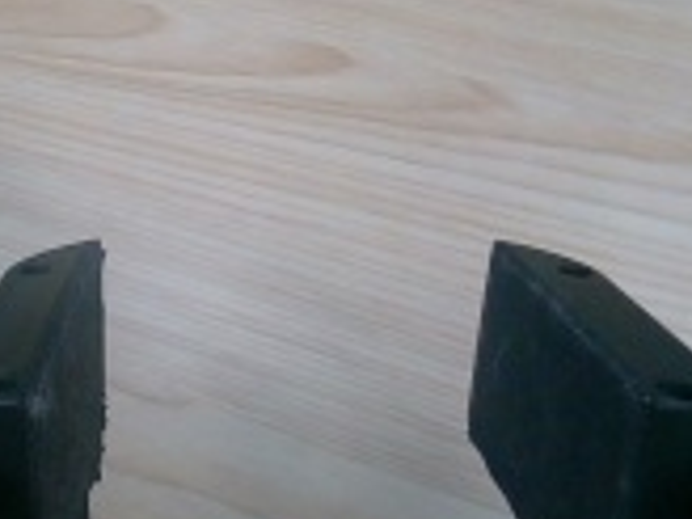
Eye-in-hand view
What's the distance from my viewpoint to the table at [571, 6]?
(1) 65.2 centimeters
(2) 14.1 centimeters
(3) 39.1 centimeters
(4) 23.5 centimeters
4
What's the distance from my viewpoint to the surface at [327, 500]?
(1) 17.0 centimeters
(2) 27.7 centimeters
1
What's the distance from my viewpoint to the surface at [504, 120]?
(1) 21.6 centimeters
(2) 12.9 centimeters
1
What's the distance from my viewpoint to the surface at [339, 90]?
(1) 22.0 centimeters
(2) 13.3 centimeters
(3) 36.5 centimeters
1
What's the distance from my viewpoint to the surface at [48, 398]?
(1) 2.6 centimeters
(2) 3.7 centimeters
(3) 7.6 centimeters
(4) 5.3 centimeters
3
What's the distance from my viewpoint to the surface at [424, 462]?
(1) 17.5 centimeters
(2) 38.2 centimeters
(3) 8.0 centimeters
1
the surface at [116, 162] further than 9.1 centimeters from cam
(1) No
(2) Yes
2
